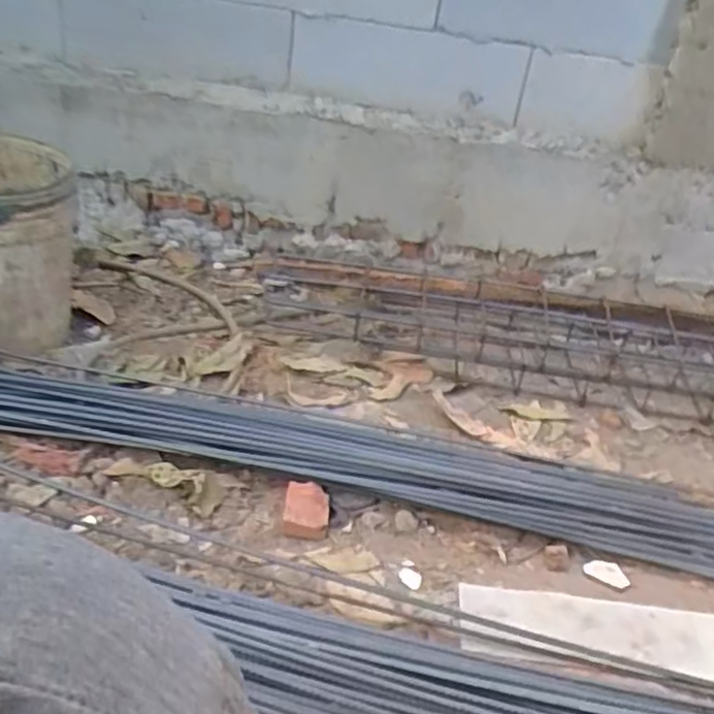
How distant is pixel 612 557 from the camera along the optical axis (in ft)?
4.045

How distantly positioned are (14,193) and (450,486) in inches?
34.22

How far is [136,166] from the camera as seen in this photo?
5.490 feet

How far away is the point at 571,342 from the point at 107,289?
43.02 inches

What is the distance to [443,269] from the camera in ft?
6.062

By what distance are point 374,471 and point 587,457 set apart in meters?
0.473

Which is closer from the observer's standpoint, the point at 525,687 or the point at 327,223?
the point at 525,687

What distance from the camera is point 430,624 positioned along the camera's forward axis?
1.070m

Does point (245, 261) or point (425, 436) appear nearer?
point (425, 436)

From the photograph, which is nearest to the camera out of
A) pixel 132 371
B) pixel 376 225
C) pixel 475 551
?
pixel 475 551

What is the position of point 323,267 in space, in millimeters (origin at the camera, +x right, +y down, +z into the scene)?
(-80, -214, 1723)

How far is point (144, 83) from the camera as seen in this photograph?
152.6 centimetres

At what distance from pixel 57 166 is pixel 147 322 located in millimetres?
360

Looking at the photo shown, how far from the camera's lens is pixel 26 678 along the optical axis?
16.3cm

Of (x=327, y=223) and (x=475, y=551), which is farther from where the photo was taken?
(x=327, y=223)

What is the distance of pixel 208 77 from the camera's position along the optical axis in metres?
1.542

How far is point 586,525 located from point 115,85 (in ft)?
4.242

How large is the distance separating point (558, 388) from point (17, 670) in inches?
61.42

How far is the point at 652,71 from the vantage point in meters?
1.539

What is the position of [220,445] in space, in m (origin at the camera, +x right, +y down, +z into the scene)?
(-0.238, 0.153, 1.253)

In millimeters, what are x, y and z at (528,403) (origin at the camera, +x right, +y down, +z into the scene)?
(380, 104, 1592)

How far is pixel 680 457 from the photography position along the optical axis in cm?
152.3

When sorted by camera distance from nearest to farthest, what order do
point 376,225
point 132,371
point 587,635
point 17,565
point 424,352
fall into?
1. point 17,565
2. point 587,635
3. point 132,371
4. point 424,352
5. point 376,225
